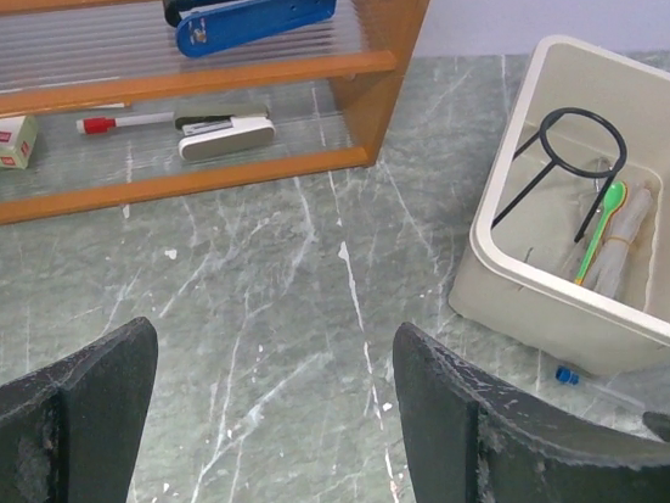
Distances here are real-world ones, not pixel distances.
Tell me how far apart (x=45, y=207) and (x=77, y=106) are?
147 millimetres

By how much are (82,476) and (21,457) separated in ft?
0.078

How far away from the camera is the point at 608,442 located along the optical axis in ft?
0.226

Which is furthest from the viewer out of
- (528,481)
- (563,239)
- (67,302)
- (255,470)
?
(563,239)

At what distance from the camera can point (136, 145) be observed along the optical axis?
1.904 ft

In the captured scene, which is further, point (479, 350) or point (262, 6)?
point (479, 350)

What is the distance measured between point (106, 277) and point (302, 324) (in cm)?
19.9

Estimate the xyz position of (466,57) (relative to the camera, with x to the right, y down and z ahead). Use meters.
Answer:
(0.175, -0.261, 0.731)

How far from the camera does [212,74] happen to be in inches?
17.48

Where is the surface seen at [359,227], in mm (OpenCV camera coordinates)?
(25, -26, 574)

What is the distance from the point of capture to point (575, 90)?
58.2 centimetres

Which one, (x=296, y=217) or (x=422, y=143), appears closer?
(x=296, y=217)

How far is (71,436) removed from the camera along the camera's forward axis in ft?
0.287

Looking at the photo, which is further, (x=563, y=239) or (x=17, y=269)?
(x=563, y=239)

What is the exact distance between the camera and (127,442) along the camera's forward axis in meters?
0.117

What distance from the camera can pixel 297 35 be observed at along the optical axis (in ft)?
1.636

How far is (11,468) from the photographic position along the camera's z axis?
6.9cm

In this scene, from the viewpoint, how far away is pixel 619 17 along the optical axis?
2.396 ft

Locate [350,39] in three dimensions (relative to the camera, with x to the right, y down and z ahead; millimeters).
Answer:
(14, -203, 512)

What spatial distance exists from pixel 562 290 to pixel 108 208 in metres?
0.438

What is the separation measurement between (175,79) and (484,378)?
0.407 meters

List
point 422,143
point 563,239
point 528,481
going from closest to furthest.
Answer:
point 528,481
point 563,239
point 422,143

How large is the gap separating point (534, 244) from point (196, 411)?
0.396 m
